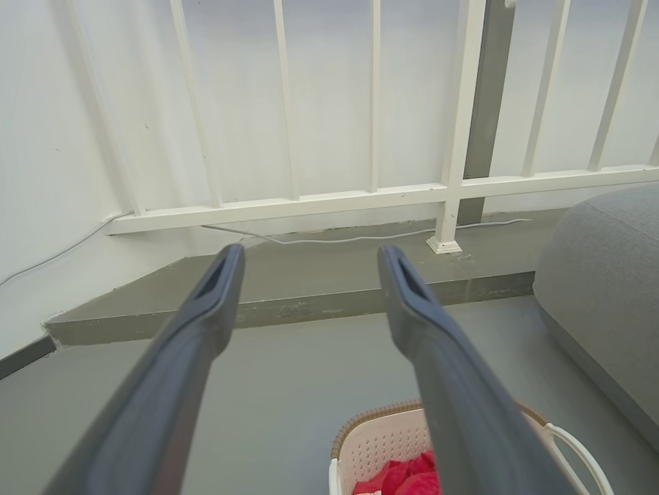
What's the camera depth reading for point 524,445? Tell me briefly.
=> Estimated at 0.057 meters.
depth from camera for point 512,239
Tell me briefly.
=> About 0.997 meters.
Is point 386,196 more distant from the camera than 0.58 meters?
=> Yes
